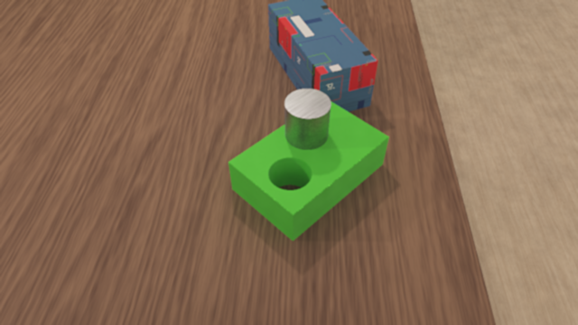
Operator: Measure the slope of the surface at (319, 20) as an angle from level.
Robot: 0°
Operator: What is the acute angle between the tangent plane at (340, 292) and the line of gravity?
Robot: 90°
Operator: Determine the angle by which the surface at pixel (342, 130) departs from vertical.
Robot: 90°
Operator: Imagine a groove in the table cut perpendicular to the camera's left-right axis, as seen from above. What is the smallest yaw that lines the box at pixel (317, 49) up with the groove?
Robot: 22°
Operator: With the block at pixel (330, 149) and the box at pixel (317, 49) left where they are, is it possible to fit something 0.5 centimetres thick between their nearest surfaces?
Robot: Yes
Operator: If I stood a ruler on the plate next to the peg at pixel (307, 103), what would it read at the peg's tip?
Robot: 4.6 centimetres
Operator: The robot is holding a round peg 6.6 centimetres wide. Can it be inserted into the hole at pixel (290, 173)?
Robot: No
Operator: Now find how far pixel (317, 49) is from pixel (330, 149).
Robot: 15.2 centimetres
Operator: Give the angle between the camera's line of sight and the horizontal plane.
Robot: 48°
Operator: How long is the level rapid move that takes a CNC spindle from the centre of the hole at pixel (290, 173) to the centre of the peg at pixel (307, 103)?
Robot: 6.1 centimetres
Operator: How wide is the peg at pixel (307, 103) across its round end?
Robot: 4.8 centimetres
